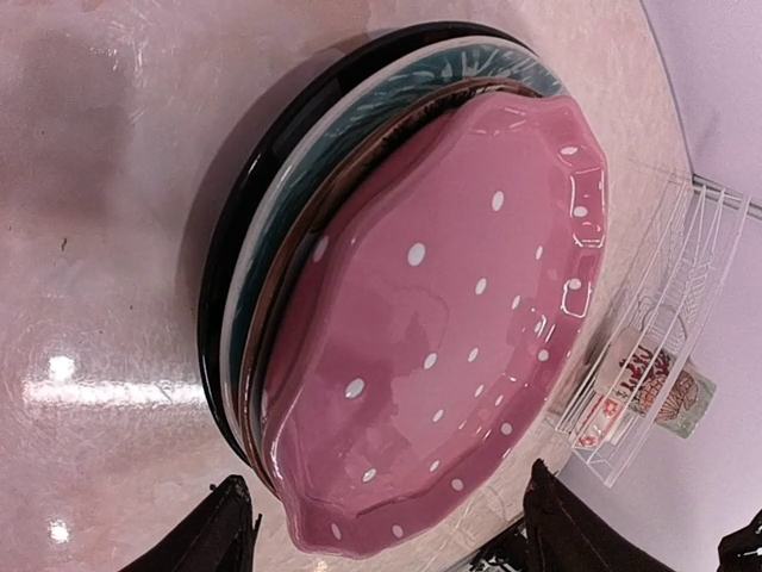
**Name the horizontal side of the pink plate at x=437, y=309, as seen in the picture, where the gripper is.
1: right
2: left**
2: left

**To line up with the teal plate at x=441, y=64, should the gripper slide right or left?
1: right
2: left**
1: right

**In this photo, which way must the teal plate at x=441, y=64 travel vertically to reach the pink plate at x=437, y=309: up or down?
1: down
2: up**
1: down

